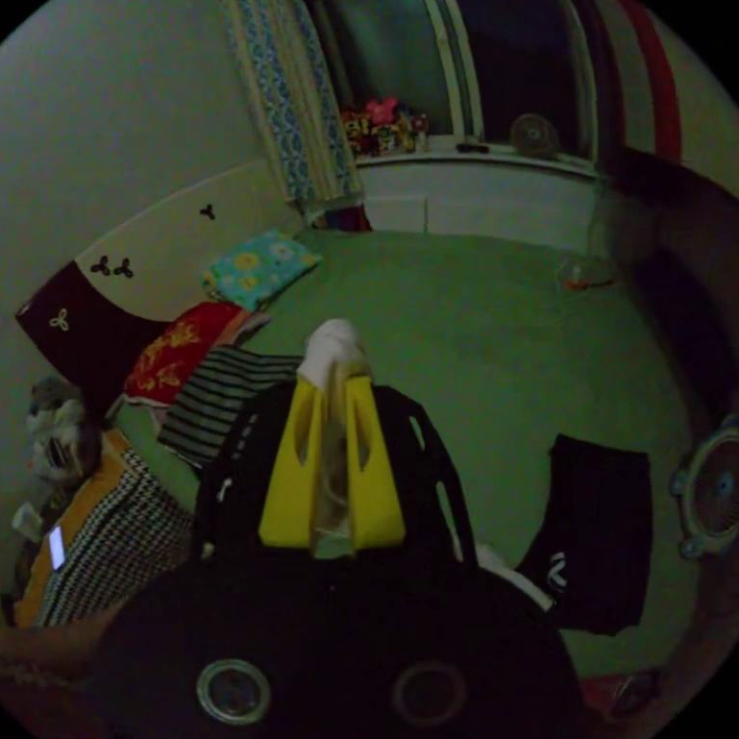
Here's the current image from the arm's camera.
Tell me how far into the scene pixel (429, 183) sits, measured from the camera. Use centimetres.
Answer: The camera is 140.8 cm from pixel (429, 183).
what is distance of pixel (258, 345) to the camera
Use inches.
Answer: Roughly 41.4 in from the viewpoint.
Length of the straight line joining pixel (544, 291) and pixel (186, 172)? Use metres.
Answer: Approximately 1.836 m.
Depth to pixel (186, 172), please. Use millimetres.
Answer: Estimated at 998 mm.
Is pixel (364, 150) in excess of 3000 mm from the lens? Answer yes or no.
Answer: No
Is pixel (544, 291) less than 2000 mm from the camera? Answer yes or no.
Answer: Yes
